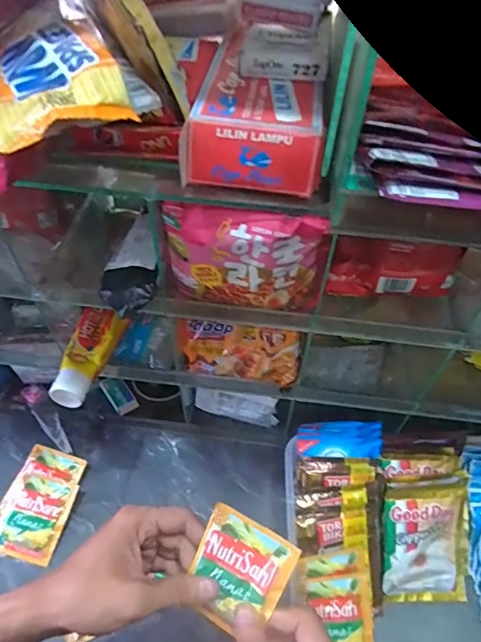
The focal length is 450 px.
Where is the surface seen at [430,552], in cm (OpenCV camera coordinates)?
(20.4, 24.8, 47.9)

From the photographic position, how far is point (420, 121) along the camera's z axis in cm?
29.2

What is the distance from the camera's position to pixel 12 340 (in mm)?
565

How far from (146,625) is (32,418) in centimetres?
28.8

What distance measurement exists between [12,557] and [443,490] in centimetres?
47.6

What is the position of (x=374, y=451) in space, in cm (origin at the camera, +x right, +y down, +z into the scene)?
(14.3, 14.0, 47.8)

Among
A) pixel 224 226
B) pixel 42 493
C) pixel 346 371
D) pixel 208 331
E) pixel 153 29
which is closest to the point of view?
pixel 153 29

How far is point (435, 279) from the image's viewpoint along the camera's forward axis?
15.68 inches

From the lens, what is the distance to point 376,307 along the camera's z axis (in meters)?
0.50

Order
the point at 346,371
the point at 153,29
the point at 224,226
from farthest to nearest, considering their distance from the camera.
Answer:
the point at 346,371 > the point at 224,226 > the point at 153,29

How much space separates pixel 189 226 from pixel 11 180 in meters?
0.13

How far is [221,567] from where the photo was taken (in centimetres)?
35.5

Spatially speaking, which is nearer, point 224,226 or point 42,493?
point 224,226

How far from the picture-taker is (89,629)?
322 millimetres

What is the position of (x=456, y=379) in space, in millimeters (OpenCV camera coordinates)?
(308, 83, 634)

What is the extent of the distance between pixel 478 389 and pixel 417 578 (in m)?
0.27

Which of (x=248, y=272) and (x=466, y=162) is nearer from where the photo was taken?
(x=466, y=162)

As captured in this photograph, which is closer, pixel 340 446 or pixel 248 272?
pixel 248 272

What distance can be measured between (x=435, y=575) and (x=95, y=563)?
368mm

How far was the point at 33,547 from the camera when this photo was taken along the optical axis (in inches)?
19.60

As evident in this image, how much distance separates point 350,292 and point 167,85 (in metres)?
0.24

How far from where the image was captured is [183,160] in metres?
0.29

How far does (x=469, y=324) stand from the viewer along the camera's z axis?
0.41 metres
